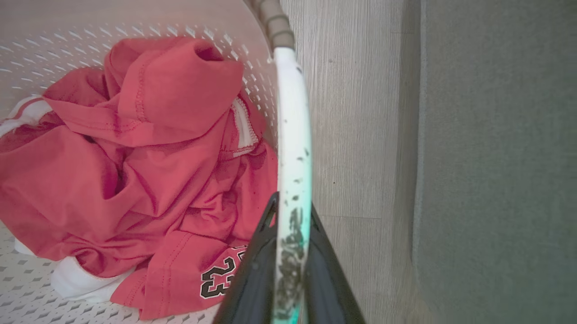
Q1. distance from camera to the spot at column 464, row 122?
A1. Around 160 millimetres

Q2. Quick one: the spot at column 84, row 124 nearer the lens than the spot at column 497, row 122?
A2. No

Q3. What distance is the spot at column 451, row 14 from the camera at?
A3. Around 172 millimetres

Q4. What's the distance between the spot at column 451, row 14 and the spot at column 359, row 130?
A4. Around 224 millimetres

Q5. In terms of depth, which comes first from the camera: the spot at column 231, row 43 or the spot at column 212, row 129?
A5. The spot at column 231, row 43

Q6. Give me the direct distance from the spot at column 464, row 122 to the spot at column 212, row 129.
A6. Around 186 millimetres

